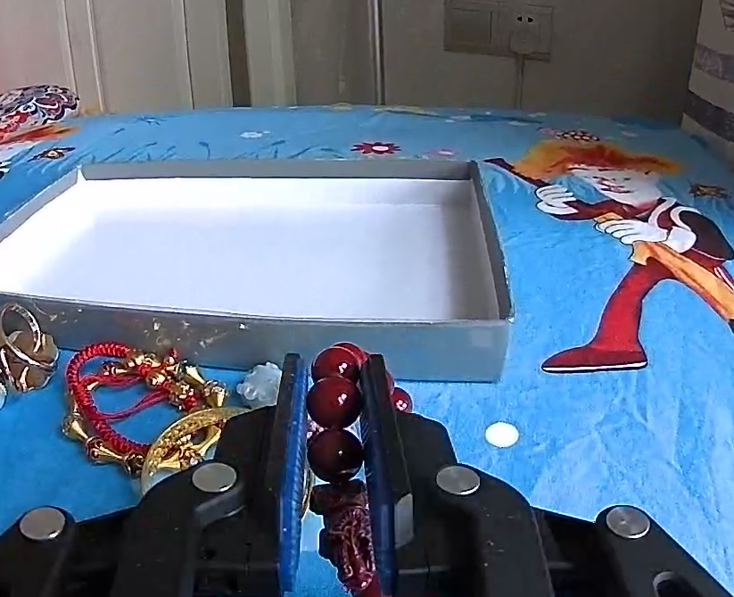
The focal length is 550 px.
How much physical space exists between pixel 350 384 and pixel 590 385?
0.15m

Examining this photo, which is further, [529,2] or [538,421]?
[529,2]

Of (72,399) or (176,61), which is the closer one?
(72,399)

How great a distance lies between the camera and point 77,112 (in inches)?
33.01

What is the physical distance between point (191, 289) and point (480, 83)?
0.71m

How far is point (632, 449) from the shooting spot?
18.9cm

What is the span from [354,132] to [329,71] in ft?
1.52

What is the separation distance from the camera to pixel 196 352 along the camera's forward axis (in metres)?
0.23

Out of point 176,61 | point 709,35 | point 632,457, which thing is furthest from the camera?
point 176,61

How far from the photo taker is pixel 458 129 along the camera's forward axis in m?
0.51

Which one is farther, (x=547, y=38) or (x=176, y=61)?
(x=176, y=61)

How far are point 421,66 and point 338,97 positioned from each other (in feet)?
0.53

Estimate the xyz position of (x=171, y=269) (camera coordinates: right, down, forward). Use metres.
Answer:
(-0.111, -0.015, 0.299)

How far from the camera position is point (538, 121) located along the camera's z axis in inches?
21.24

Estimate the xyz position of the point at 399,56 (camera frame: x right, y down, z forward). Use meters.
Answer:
(0.059, -0.399, 0.851)

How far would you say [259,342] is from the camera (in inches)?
8.67

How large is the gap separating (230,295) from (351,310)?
2.53 inches

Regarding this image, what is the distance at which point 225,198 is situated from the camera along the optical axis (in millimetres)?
362

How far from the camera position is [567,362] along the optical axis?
0.23 m

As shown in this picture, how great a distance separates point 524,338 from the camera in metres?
0.25

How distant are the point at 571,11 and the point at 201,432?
82.5cm

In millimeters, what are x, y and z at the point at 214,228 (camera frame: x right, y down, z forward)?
(-96, -43, 336)

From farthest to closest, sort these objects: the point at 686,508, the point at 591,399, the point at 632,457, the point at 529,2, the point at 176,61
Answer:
1. the point at 176,61
2. the point at 529,2
3. the point at 591,399
4. the point at 632,457
5. the point at 686,508
